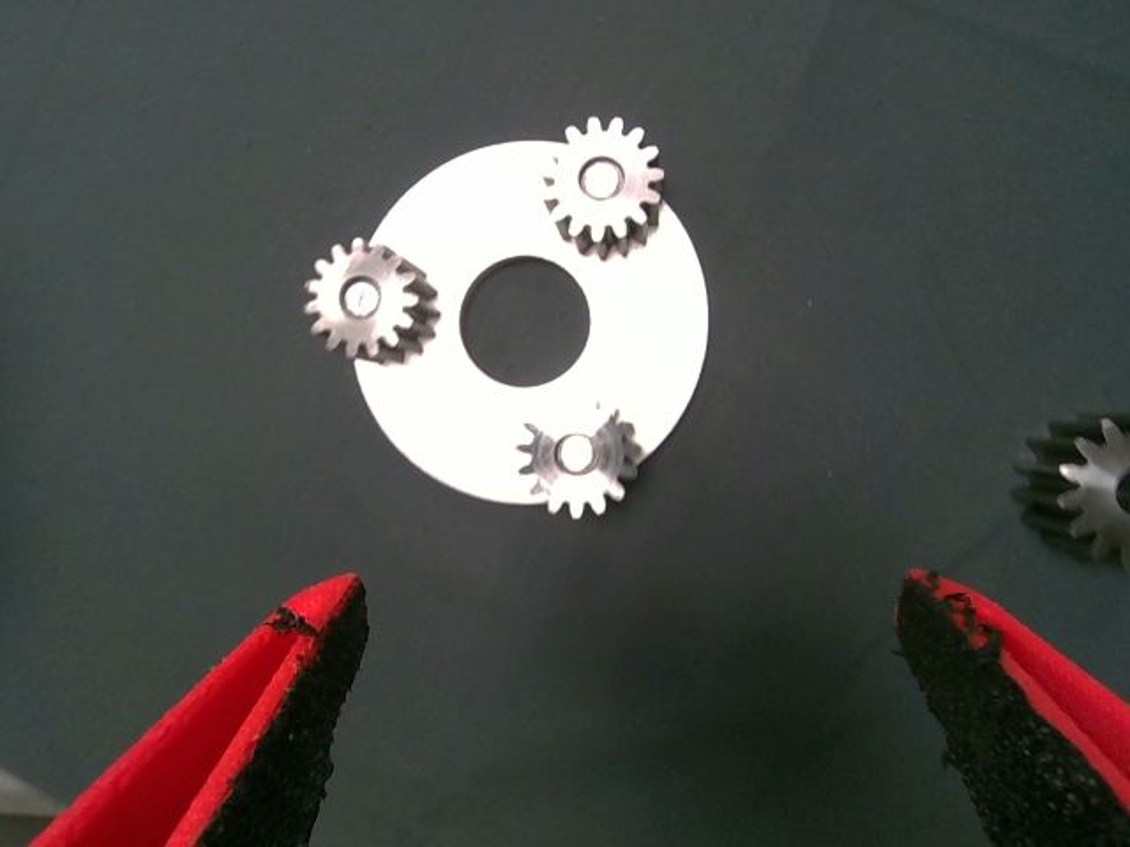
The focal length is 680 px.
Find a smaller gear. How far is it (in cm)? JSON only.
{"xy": [576, 464], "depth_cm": 24.7}
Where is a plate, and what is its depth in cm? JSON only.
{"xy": [661, 378], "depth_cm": 24.4}
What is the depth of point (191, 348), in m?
0.27
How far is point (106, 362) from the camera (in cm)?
27.4
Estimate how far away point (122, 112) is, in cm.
27.4
